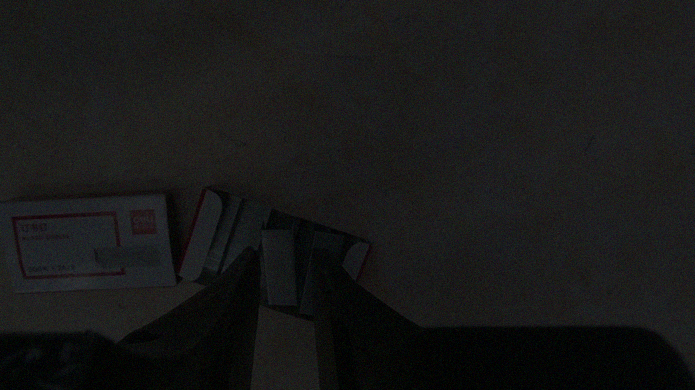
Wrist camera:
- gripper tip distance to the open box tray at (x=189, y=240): 0.04 m
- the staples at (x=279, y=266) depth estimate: 0.17 m
